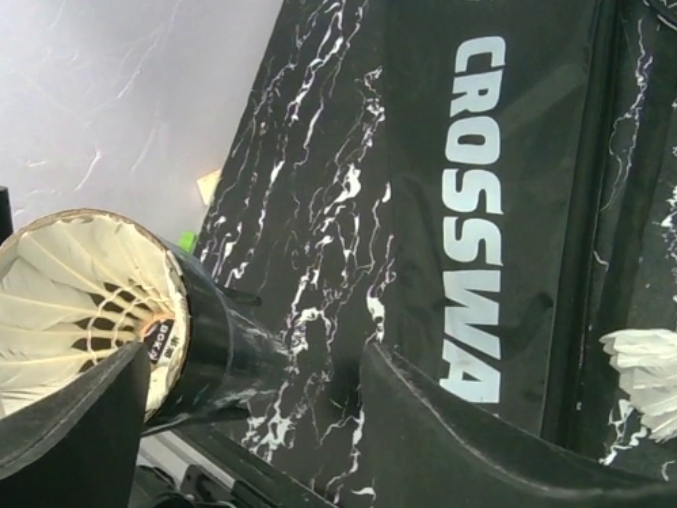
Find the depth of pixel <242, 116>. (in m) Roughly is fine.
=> 0.79 m from the camera.
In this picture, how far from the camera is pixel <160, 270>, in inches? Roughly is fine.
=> About 6 in from the camera.
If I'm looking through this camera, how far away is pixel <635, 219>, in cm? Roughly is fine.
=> That's 43 cm.
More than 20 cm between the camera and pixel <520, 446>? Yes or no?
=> no
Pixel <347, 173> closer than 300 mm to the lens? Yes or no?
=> no
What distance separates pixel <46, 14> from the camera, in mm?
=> 646 mm, roughly.
